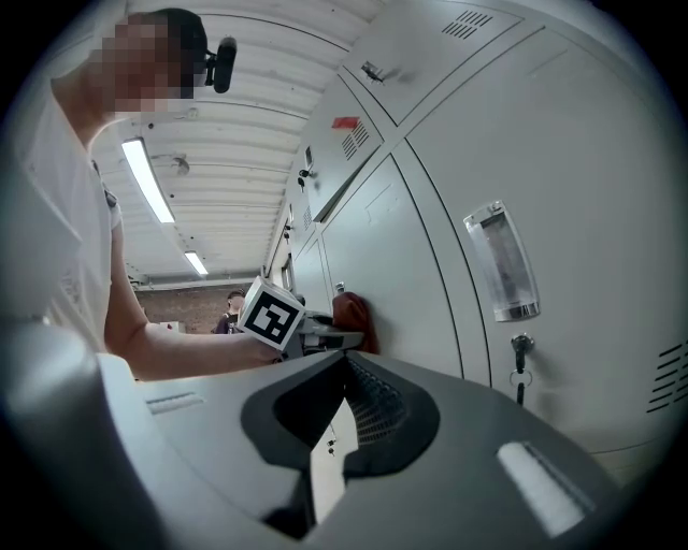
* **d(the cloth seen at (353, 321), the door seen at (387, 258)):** 11.4 centimetres
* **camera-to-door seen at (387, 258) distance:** 23.4 centimetres
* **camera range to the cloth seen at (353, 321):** 25.5 centimetres
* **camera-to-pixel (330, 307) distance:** 40.4 centimetres
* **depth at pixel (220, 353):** 18.0 centimetres
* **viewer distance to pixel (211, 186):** 149.3 centimetres
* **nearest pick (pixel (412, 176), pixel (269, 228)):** pixel (412, 176)
